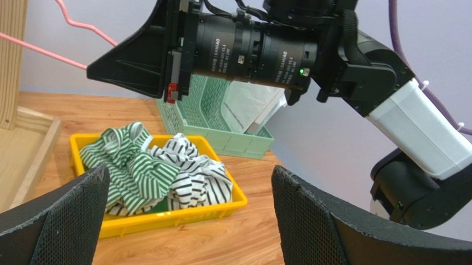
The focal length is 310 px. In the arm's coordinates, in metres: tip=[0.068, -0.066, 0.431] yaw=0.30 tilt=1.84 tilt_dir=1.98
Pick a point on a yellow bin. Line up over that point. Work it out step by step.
Yellow bin: at (118, 226)
Where the gripper would land: below the picture
Offset right in the picture ≈ 0.006 m
Offset up in the picture ≈ 0.250 m
Picture right, in the arm's axes = (cos(yaw), sin(yaw)) = (cos(0.30), sin(0.30)) = (0.955, 0.296)
Picture up, in the arm's axes = (-sin(yaw), cos(yaw)) = (-0.296, 0.955)
Move = offset right × picture right + offset up × picture up = 0.006 × (0.955, 0.296) + 0.250 × (-0.296, 0.955) = (-0.068, 0.241) m
New position = tip + move = (0.068, -0.066) + (-0.068, 0.241) = (0.000, 0.175) m
Distance to move = √((-0.068)² + 0.241²) = 0.250 m
Already lined up (within 0.02 m)? 0.250 ≥ 0.02, so no
